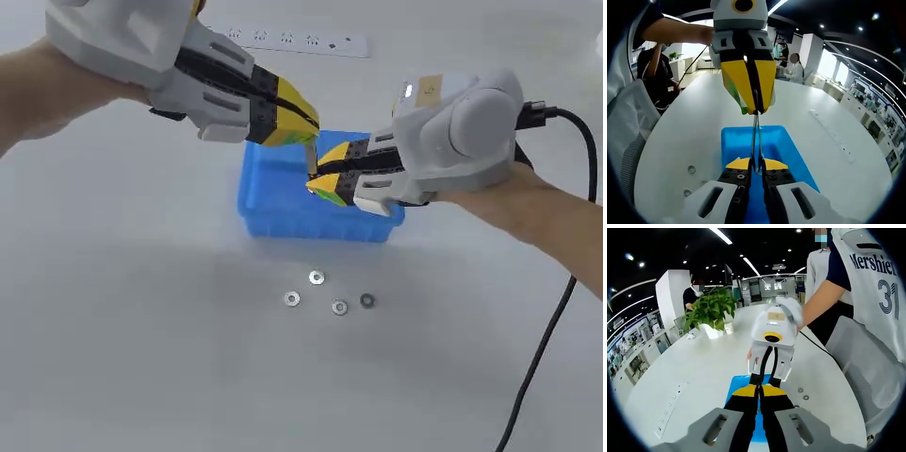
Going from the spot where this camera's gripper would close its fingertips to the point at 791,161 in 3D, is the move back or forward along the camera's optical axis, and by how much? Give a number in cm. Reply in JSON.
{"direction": "forward", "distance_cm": 2.8}

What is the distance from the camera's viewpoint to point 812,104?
481mm

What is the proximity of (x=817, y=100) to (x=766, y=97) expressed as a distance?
24.58 inches

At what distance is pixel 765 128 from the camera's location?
188mm

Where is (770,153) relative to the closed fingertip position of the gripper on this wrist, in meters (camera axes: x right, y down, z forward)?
(0.023, 0.022, 0.070)

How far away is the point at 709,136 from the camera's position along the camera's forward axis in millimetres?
204

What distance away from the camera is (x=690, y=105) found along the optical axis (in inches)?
11.08

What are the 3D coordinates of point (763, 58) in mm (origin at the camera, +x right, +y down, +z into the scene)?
(6, -56, 88)

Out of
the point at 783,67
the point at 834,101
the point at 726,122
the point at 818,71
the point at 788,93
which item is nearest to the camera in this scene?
the point at 726,122

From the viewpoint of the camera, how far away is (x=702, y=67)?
11.217ft

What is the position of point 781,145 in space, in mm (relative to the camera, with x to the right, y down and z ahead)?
(48, 64, 192)

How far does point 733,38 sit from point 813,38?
14.203 ft

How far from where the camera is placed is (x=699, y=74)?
112.27 inches

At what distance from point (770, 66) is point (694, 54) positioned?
456.9 centimetres

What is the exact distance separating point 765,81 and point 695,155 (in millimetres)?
185

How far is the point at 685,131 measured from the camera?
194 mm

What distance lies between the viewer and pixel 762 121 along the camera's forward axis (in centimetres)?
28.5

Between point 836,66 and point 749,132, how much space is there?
565.8 centimetres

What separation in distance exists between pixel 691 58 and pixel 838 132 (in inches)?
164.32

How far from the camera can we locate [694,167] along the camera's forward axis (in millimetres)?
134

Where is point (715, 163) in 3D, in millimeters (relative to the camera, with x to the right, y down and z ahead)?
(-79, 91, 156)

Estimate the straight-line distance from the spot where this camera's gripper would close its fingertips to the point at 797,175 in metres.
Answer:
0.075

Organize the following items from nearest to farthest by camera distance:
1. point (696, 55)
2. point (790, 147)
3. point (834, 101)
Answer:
point (790, 147) < point (834, 101) < point (696, 55)

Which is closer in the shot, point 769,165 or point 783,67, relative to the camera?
point 769,165

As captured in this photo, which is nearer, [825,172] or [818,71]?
[825,172]

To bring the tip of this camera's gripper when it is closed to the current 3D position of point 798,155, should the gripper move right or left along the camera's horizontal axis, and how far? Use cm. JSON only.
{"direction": "right", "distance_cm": 6.3}

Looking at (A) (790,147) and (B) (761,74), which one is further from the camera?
(A) (790,147)
